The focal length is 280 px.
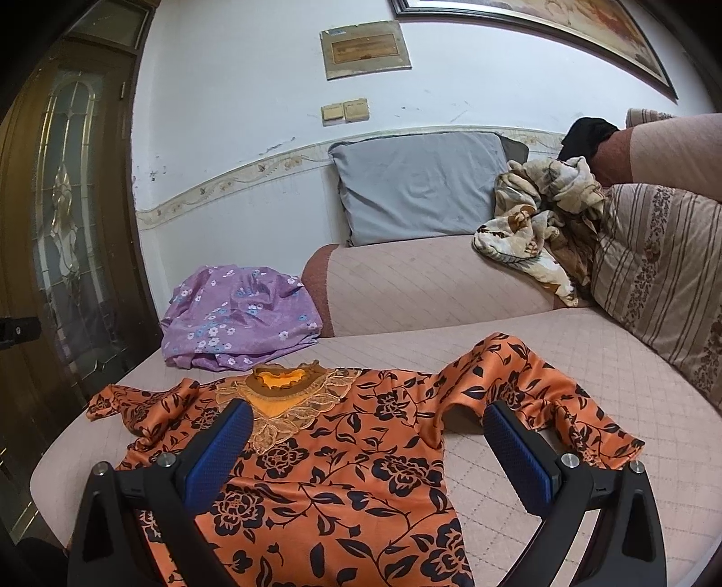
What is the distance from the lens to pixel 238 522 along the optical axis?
0.178 metres

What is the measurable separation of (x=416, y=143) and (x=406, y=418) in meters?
0.712

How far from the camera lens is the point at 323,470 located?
0.818ft

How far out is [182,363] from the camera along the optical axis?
0.515 m

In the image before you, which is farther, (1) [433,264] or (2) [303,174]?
(2) [303,174]

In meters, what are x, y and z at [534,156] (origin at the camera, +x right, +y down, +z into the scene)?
(0.571, -0.537, 0.684)

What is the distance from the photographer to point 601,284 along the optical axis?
46.7cm

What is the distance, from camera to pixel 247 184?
81.5cm

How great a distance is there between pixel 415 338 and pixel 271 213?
643 mm

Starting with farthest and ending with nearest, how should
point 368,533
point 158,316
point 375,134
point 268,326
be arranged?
point 158,316, point 375,134, point 268,326, point 368,533

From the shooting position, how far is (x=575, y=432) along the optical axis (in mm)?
199

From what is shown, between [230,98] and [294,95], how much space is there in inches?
10.62

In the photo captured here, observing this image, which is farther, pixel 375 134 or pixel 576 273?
pixel 375 134

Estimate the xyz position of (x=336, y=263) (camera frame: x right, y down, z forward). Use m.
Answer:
(-0.071, -0.127, 0.670)

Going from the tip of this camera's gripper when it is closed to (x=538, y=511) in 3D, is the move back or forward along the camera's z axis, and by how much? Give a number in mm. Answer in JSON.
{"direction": "back", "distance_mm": 76}

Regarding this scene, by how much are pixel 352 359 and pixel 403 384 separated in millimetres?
140

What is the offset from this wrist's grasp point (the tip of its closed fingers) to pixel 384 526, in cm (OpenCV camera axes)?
(1.4, 12.9, 4.0)

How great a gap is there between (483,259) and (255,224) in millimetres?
731

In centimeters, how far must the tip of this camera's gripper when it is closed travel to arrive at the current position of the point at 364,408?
23.4

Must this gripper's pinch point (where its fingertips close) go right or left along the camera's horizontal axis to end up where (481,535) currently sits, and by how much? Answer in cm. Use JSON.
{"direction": "right", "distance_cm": 9.4}

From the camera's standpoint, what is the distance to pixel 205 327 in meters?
0.531

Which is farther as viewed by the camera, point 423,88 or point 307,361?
point 423,88

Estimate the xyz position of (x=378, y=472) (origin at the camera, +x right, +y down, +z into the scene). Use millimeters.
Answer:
(12, 148, 229)

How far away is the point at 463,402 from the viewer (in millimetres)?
245

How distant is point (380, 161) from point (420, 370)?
581mm

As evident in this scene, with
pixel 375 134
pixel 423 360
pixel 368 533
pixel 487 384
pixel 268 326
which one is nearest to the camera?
pixel 368 533

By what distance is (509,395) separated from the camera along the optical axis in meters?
0.287
